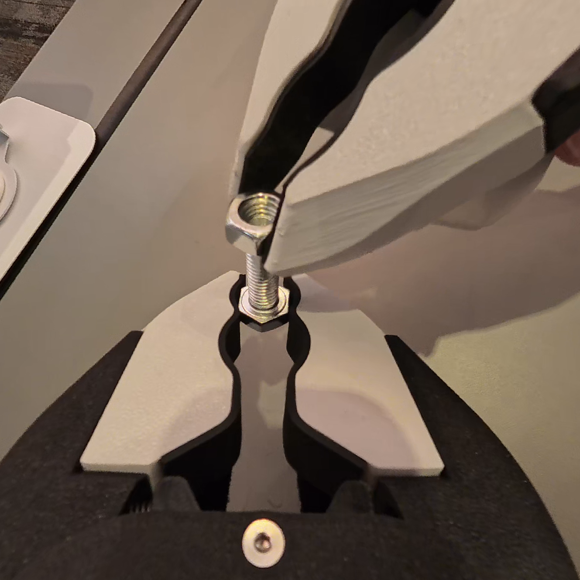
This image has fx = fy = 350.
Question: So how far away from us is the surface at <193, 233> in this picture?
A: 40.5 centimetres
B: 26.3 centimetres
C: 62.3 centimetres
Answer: B: 26.3 centimetres

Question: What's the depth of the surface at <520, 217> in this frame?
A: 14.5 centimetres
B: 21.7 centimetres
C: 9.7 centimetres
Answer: B: 21.7 centimetres

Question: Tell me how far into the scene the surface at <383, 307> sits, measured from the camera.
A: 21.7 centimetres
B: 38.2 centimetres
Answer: A: 21.7 centimetres

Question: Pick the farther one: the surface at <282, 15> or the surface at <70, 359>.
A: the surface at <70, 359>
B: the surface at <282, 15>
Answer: A: the surface at <70, 359>

